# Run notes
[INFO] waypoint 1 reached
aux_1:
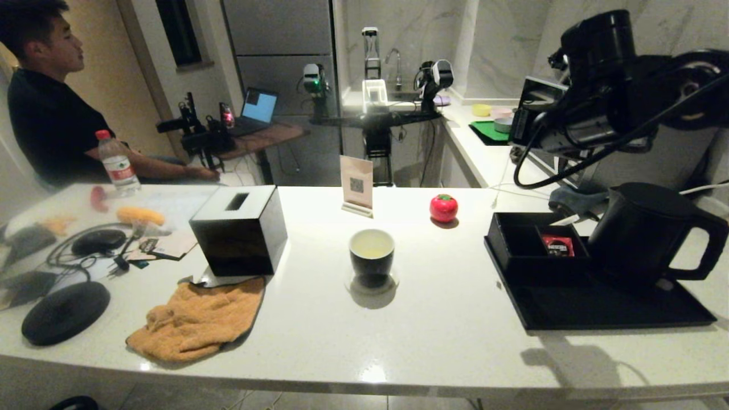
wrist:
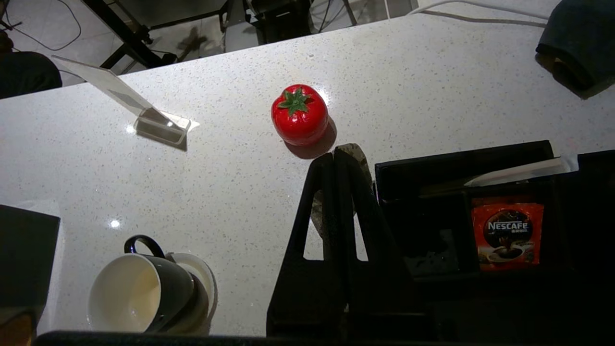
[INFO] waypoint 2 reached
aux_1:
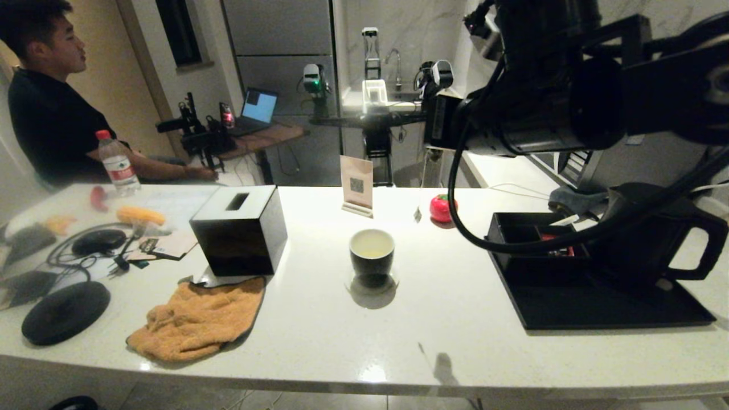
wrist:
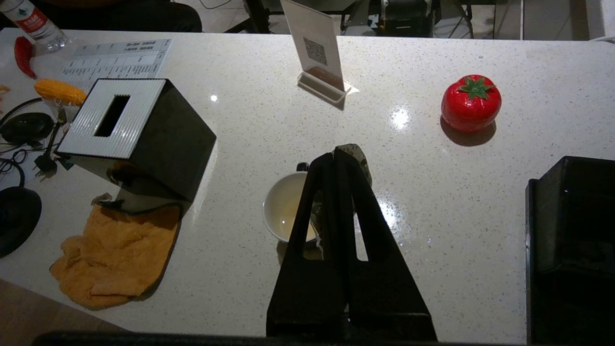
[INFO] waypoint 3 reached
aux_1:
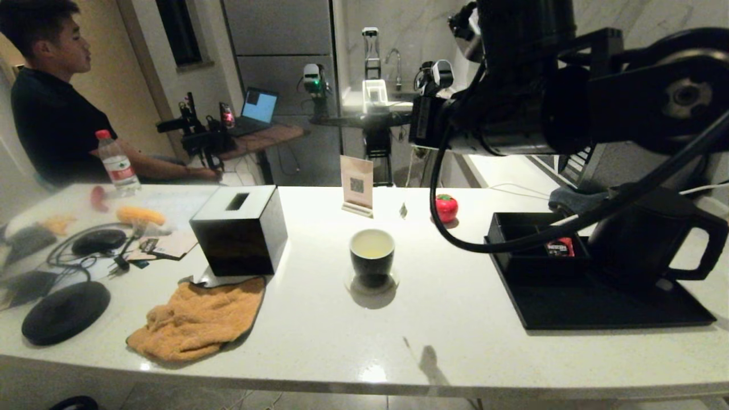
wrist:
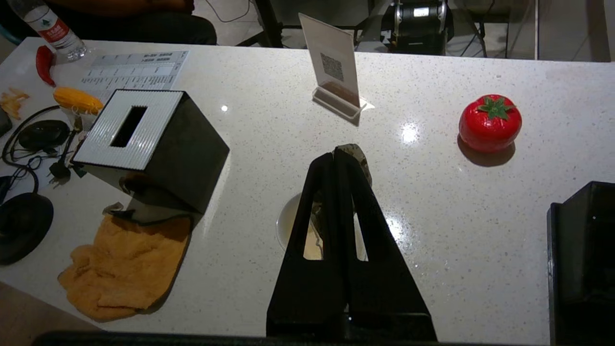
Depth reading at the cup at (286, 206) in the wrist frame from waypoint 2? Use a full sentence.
The cup at (286, 206) in the wrist frame from waypoint 2 appears at a camera distance of 40.1 cm.

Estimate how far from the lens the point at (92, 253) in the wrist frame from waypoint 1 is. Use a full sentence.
The range from the camera to the point at (92, 253) in the wrist frame from waypoint 1 is 46.3 cm.

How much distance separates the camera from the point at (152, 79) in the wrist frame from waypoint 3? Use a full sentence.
The point at (152, 79) in the wrist frame from waypoint 3 lies at roughly 73.1 cm from the camera.

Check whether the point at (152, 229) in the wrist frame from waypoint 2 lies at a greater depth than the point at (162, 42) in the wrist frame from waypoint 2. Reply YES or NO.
NO

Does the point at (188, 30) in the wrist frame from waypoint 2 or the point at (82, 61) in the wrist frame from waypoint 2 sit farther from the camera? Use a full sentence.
Comparing how far the point at (188, 30) in the wrist frame from waypoint 2 and the point at (82, 61) in the wrist frame from waypoint 2 are from the camera, the farther is the point at (188, 30) in the wrist frame from waypoint 2.

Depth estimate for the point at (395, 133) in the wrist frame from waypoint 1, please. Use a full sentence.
The camera sees the point at (395, 133) in the wrist frame from waypoint 1 at a depth of 41.7 cm.

